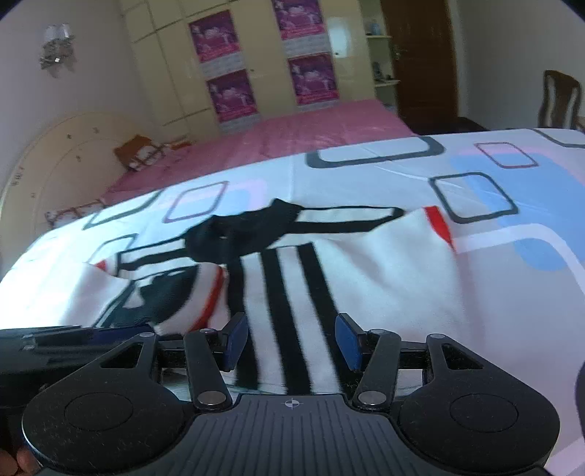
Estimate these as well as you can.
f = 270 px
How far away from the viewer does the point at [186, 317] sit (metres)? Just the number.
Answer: 0.222
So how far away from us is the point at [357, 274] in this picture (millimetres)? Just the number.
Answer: 234
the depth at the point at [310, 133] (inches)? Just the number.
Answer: 51.5
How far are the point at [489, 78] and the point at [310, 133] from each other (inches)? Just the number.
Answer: 88.7
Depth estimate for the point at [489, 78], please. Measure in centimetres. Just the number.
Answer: 177.2
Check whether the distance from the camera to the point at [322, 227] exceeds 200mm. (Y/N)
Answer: Y
